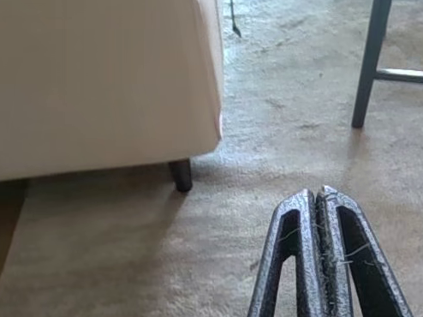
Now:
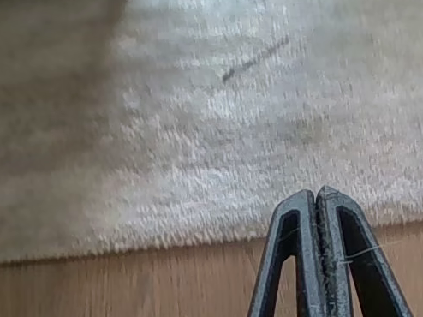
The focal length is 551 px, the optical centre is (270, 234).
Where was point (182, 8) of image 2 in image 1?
[219, 216]
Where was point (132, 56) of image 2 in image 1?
[178, 250]
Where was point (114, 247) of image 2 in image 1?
out of view
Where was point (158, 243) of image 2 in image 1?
out of view
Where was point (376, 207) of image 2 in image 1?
out of view
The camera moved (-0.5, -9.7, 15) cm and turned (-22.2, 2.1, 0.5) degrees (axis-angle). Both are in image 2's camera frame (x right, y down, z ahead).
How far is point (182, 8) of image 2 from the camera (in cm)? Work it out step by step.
Same point in image 1: (219, 216)
Lens distortion: small
Corrected for the turn = (219, 216) rotated by (22.2, -2.1, -0.5) degrees = (191, -12)
Parallax in y = -12 - 8 = -20 px
Pixels from centre = -12 - 234 = -246 px
Depth = (focal length · move down - pixels from centre · move ahead) / parallax = (551 · (-9.7) - (-246) · 15) / (-20) = (-5344.7 - (-3690)) / (-20) = -1654.7 / (-20) = 82.7 cm
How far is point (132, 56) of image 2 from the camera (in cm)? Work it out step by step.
Same point in image 1: (178, 250)
Lens distortion: small
Corrected for the turn = (178, 250) rotated by (22.2, -2.1, -0.5) degrees = (149, 28)
Parallax in y = 28 - 56 = -28 px
Pixels from centre = 28 - 234 = -206 px
Depth = (focal length · move down - pixels from centre · move ahead) / parallax = (551 · (-9.7) - (-206) · 15) / (-28) = (-5344.7 - (-3090)) / (-28) = -2254.7 / (-28) = 80.5 cm
